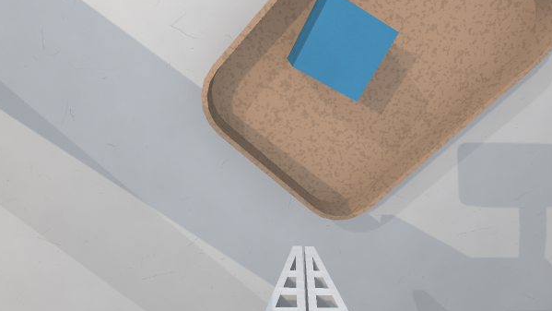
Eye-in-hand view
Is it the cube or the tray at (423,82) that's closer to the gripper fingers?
the cube
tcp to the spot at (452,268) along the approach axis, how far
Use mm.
89 millimetres
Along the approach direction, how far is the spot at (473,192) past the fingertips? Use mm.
103 millimetres
